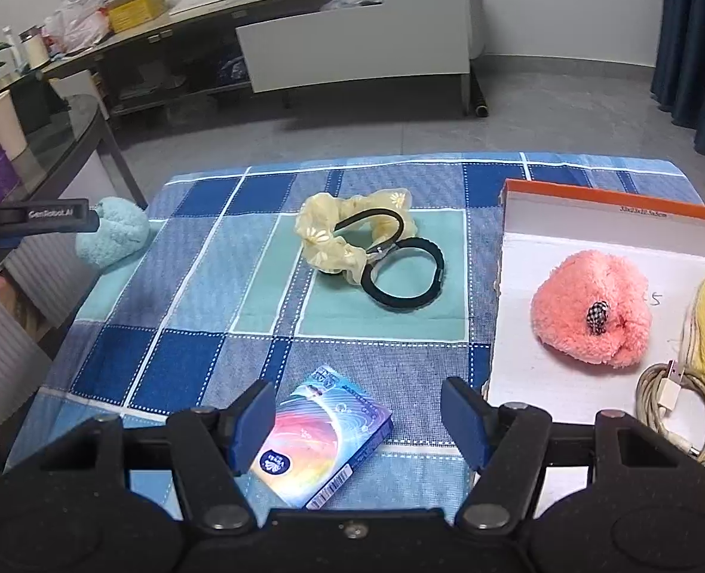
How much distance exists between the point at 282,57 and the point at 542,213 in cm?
99.4

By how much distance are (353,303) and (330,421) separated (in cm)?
10.5

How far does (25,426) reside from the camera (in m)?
0.272

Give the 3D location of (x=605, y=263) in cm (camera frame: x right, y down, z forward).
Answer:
(14.8, -1.3, 23.1)

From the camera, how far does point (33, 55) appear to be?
1.214 meters

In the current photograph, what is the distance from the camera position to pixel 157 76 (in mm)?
1319

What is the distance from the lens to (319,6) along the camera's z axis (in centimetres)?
103.9

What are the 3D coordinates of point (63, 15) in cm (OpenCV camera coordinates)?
(-100.7, -93.4, 107.9)

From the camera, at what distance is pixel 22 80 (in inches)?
21.96

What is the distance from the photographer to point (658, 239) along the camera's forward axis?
28.2 cm

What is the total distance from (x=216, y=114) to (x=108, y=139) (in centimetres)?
91.8

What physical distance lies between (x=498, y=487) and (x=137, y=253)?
409mm

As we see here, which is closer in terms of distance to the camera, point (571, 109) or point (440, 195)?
point (440, 195)

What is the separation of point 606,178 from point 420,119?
987 millimetres

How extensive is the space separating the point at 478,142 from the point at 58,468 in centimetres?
122.6

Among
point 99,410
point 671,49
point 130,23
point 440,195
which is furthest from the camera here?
point 130,23

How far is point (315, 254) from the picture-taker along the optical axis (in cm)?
30.9

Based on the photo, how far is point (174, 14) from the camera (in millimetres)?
1206

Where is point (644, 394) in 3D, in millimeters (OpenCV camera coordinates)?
(167, 62, 210)

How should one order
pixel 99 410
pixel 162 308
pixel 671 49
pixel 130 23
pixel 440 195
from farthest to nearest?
pixel 130 23
pixel 671 49
pixel 440 195
pixel 162 308
pixel 99 410

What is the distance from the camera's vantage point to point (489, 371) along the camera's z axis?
10.06 inches

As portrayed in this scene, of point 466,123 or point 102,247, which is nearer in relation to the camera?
point 102,247

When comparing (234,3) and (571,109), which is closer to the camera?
(234,3)
